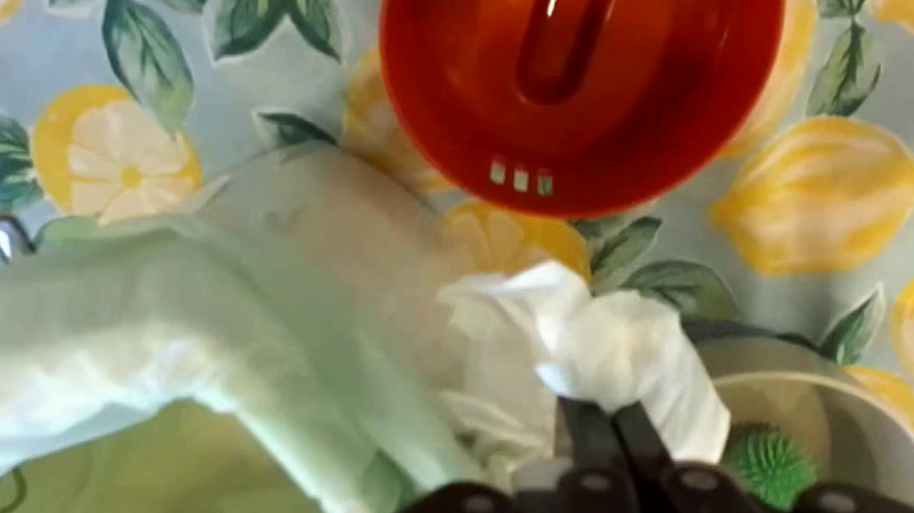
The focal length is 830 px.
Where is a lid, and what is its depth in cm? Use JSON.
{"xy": [666, 65], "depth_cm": 30.9}
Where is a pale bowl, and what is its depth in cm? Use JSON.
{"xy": [898, 453], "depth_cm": 35.1}
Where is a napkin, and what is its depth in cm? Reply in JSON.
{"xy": [626, 355], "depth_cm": 16.3}
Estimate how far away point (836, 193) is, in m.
0.344
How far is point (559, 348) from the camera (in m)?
0.165
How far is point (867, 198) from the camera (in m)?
0.343
